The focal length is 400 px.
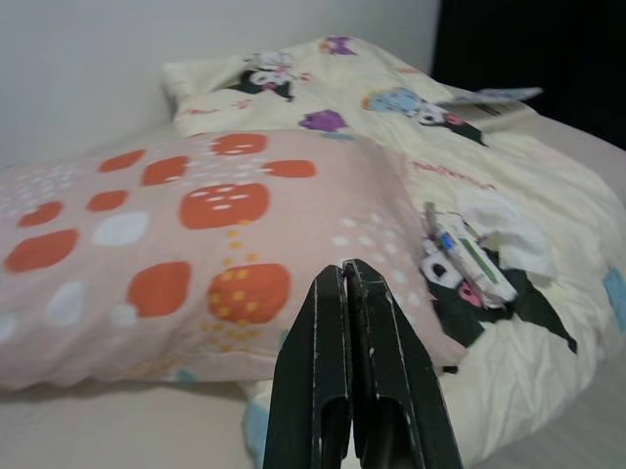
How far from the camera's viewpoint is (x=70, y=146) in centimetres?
85.3

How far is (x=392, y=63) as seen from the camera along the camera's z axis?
1.04m

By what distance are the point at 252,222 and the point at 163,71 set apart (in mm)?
662

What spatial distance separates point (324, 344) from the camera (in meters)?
0.08

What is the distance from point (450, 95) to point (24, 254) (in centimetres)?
89.9

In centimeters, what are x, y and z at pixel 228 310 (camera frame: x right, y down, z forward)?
(-8.4, 7.2, 37.3)

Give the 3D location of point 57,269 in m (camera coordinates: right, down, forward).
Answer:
(-0.267, 0.037, 0.404)

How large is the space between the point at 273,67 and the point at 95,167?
1.946ft

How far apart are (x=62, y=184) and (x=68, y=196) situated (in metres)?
0.04

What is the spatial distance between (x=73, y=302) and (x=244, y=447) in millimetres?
225

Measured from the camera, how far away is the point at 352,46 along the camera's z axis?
1057 mm

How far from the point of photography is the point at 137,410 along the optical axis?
434 millimetres

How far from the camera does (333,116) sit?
837mm

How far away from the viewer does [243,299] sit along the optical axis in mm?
371

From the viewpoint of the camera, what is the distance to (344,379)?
0.225 feet

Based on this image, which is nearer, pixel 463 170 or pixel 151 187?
pixel 151 187

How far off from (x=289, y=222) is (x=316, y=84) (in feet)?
2.07

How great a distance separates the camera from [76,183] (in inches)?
19.70

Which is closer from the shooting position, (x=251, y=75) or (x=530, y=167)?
(x=530, y=167)

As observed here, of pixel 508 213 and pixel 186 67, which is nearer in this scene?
pixel 508 213

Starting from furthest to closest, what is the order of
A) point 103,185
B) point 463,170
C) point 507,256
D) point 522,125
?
1. point 522,125
2. point 463,170
3. point 507,256
4. point 103,185

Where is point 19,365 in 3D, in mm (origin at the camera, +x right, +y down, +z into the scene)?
(-301, 134, 398)

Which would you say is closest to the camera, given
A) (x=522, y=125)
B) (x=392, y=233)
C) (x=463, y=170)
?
(x=392, y=233)
